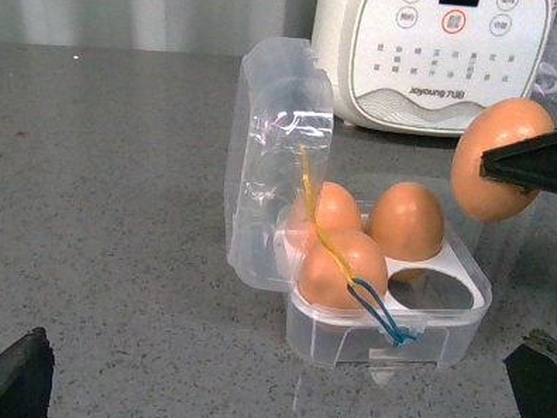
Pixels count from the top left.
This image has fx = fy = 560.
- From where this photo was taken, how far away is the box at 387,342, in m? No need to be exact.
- Somewhere near 0.27 m.
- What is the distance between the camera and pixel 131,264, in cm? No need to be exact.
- Pixel 131,264 sits about 34 cm away.
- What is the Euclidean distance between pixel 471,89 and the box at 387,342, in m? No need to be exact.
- Approximately 0.30 m.
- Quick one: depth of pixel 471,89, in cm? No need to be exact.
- About 50 cm from the camera.
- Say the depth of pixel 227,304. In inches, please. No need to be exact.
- I'd say 12 in.
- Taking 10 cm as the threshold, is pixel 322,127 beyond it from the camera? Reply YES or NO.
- YES
